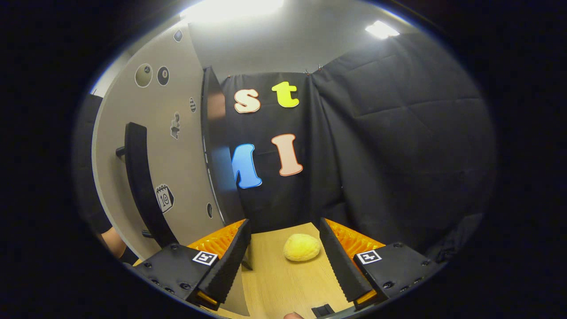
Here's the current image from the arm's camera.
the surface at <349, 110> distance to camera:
731 mm.
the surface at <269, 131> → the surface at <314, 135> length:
286 mm.
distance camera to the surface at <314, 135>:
873 mm.
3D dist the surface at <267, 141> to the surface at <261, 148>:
58 mm.
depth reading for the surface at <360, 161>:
736 mm.
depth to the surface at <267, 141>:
843 mm.
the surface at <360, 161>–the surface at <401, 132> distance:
316 mm.
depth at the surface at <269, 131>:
851 mm.
